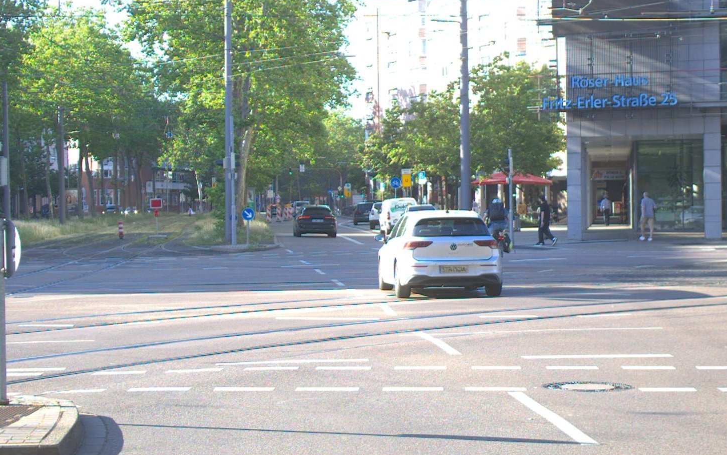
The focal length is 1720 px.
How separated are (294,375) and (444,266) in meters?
12.0

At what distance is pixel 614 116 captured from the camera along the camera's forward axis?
64.1 m

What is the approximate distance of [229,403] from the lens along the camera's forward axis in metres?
13.4

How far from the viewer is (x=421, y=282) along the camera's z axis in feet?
89.9

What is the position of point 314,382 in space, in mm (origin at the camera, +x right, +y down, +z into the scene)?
(-424, 1341, 14940)

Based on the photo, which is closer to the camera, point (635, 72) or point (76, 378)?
point (76, 378)

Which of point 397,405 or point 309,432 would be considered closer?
point 309,432

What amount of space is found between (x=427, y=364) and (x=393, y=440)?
5.36m

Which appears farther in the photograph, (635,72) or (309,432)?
(635,72)

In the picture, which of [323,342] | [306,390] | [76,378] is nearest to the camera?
[306,390]

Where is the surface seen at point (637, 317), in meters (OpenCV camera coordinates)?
(3.69, 1.20, 23.05)

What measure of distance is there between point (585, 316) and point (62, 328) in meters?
6.94

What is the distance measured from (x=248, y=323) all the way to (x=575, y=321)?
13.8 ft

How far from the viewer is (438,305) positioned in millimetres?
25178

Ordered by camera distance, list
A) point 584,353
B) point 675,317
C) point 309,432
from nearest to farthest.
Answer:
point 309,432, point 584,353, point 675,317

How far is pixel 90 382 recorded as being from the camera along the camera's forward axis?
15519 mm

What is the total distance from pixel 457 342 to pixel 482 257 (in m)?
8.50

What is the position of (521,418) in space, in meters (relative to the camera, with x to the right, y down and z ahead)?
(1.14, 1.37, 12.37)

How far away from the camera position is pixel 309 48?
76.4 m

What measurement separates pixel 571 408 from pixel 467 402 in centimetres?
85

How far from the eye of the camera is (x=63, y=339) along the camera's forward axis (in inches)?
792

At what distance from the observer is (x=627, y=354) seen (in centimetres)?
1746

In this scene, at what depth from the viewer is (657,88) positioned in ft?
208
